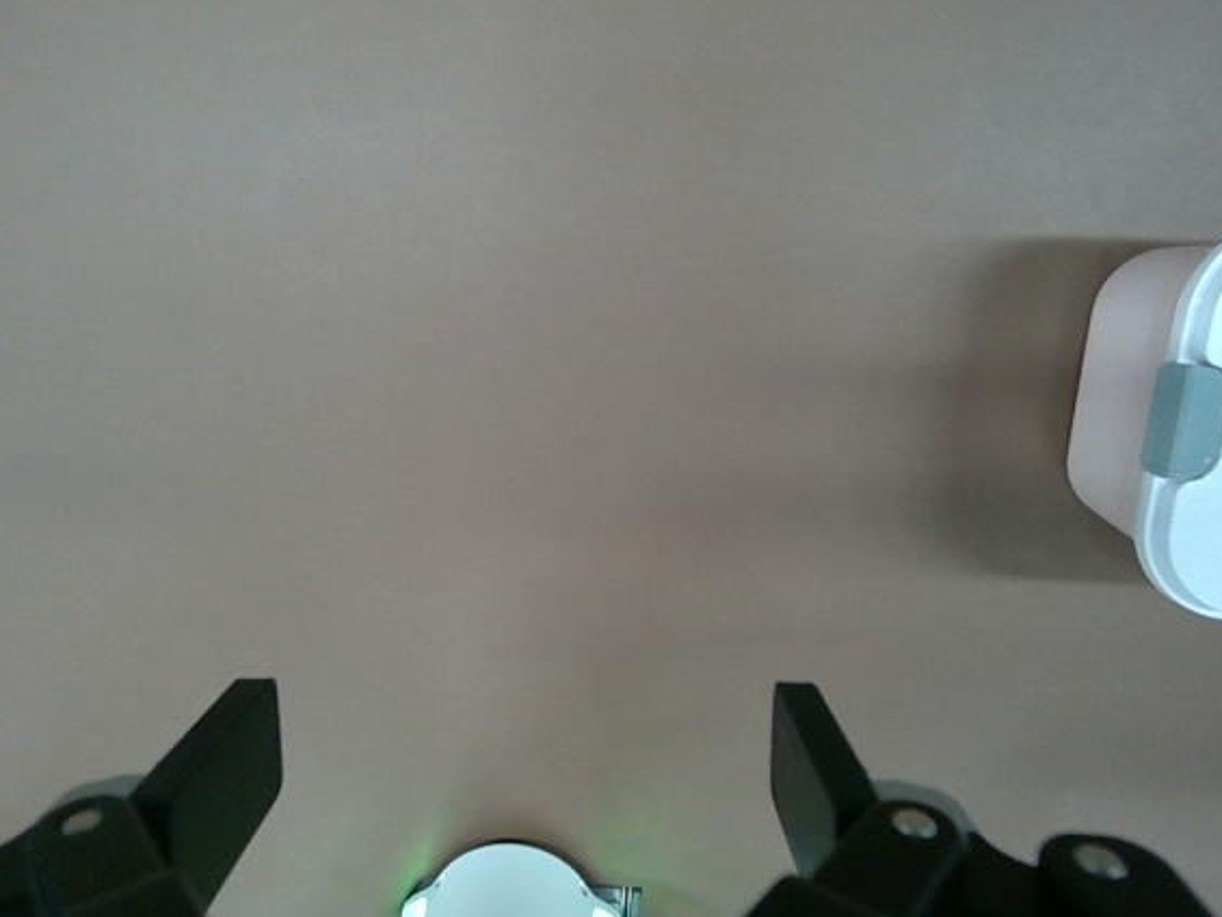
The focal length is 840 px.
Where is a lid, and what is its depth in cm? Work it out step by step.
Pixel: (1203, 440)
Edges: (1199, 267), (1199, 610)
Apparent size = 610 − 267 = 343 px
True size ≈ 20.1 cm
Depth = focal length × true size / apparent size = 840 × 20.1 / 343 = 49.2 cm
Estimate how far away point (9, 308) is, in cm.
63.0
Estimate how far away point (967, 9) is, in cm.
56.7
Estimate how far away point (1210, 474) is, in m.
0.470
